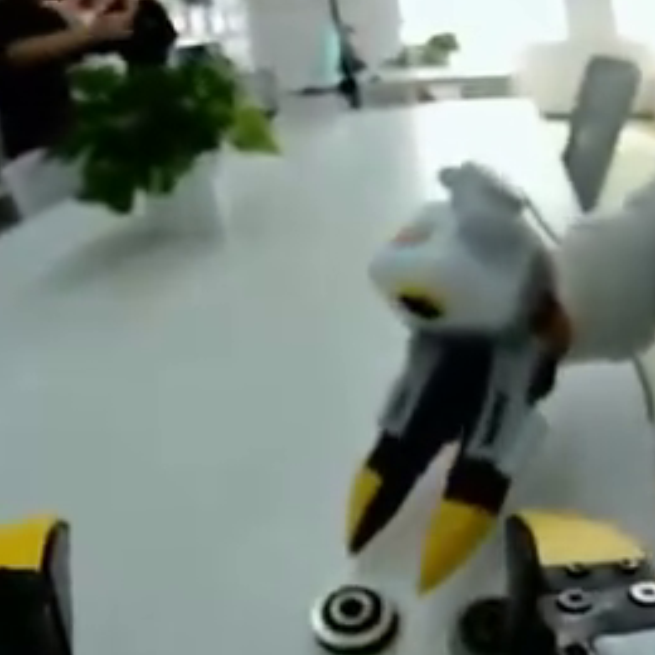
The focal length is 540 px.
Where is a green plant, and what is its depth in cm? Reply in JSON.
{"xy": [144, 124], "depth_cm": 72.6}
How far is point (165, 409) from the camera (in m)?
0.436
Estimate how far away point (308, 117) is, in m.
1.921
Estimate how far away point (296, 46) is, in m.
4.908
